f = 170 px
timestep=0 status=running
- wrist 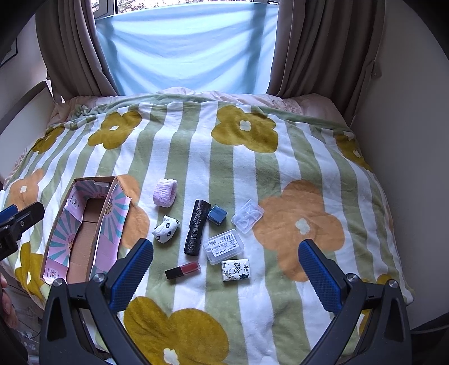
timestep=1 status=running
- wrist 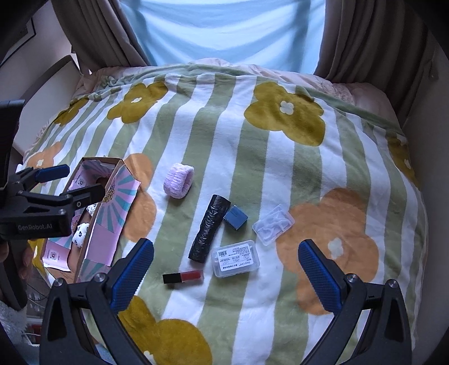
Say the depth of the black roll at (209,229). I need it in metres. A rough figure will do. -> Looks like 0.34 m.
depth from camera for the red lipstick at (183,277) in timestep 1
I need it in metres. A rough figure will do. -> 0.30 m, roughly.
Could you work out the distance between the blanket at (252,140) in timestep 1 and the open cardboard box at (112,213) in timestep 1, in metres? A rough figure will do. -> ~0.38 m
